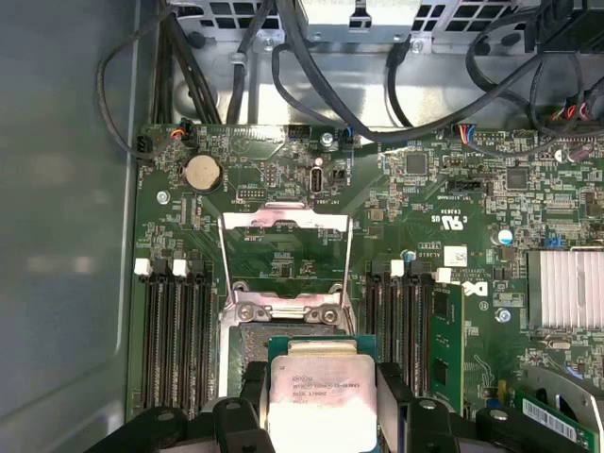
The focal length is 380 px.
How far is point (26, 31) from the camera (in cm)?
13.2
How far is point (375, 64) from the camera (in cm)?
23.4
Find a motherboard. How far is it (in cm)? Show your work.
Pixel: (422, 244)
Edges: (134, 270), (597, 272)
Apparent size = sqrt((597 - 134)^2 + (272 - 270)^2) = 463 px
True size: about 25.0 cm
Depth = focal length * true size / apparent size = 380 * 25.0 / 463 = 20.5 cm
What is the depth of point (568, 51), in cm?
17.2
